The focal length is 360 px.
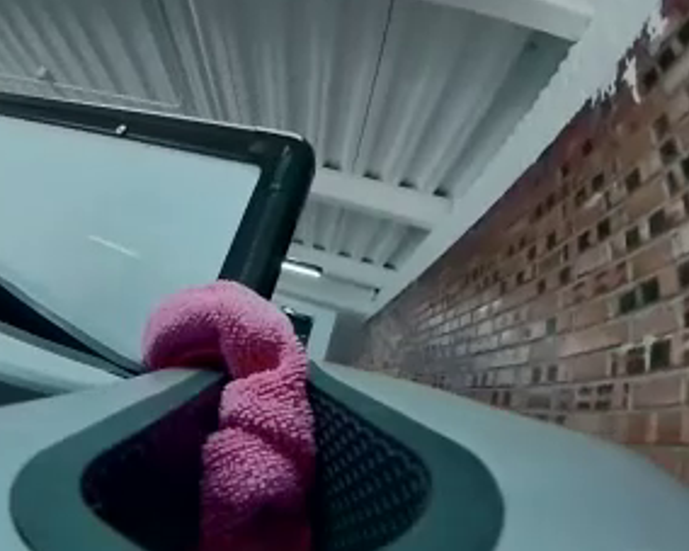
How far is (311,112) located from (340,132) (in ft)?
0.65

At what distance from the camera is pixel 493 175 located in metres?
1.48

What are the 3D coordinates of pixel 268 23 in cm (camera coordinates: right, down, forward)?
(-28.8, -104.0, 127.3)

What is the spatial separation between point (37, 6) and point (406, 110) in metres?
2.12

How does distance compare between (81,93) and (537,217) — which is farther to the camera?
(81,93)

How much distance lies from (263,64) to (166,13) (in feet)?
1.73

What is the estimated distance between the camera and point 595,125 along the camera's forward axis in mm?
832

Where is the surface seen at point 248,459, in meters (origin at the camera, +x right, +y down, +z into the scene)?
(-0.022, 0.046, 0.087)

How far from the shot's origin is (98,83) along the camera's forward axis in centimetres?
184.2

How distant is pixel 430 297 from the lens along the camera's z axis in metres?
2.03

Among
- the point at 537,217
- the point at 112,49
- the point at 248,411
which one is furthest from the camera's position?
the point at 112,49

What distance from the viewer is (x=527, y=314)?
3.451 feet

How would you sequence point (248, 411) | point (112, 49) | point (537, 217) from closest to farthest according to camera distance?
point (248, 411), point (537, 217), point (112, 49)

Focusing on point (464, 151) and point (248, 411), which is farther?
point (464, 151)

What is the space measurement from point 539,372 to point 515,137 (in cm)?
86.4

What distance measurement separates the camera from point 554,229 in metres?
0.99

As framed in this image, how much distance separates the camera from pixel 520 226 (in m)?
1.20

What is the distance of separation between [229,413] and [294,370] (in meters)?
0.02

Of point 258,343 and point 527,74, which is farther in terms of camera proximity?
point 527,74

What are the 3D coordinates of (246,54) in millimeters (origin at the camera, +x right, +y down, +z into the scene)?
(-436, -1022, 1469)

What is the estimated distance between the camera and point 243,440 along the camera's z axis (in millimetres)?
90

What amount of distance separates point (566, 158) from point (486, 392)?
0.72m

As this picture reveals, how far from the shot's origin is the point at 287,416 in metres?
0.10
